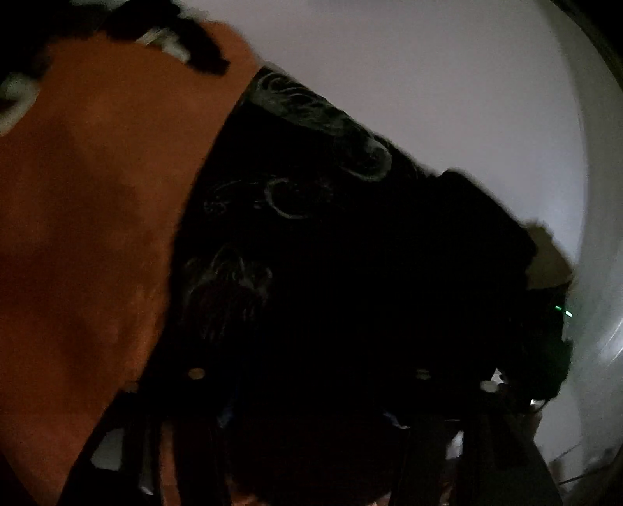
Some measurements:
The spot at pixel (x=318, y=75) and the spot at pixel (x=106, y=225): which is further from the camera? Answer in a sentence.
Depth comparison of the spot at pixel (x=318, y=75) and the spot at pixel (x=106, y=225): the farther is the spot at pixel (x=318, y=75).
Distance of the spot at pixel (x=298, y=76) from the lens? Use centimetres. Answer in a sentence.
The range from the camera to the spot at pixel (x=298, y=76) is 95.9 cm.
Report the depth value at the spot at pixel (x=125, y=330). Use centimetres. Answer in a sentence.
The range from the camera to the spot at pixel (x=125, y=330) is 17.8 cm.
Let me know the depth of the spot at pixel (x=120, y=246). Use centimetres. Answer in a sentence.
The spot at pixel (x=120, y=246) appears at a camera distance of 20.1 cm.
What depth would a depth sensor at the camera report for the spot at pixel (x=435, y=155)? Use centimetres. Answer in a sentence.
The camera sees the spot at pixel (x=435, y=155) at a depth of 101.4 cm.
How much is the distance from the spot at pixel (x=435, y=155) to the spot at pixel (x=120, y=246)? Use centimetres. Answer in a sentence.
From the spot at pixel (x=435, y=155) to the spot at pixel (x=120, y=246) it is 128.4 cm.
How far is the spot at pixel (x=417, y=154) away from the spot at pixel (x=298, y=76)? Use centimetres. Answer in a sentence.
distance from the spot at pixel (x=417, y=154) to the spot at pixel (x=298, y=76) is roughly 72.7 cm
camera to the spot at pixel (x=417, y=154) distance pls
Use centimetres. Answer in a sentence.
The camera sees the spot at pixel (x=417, y=154) at a depth of 104.3 cm.
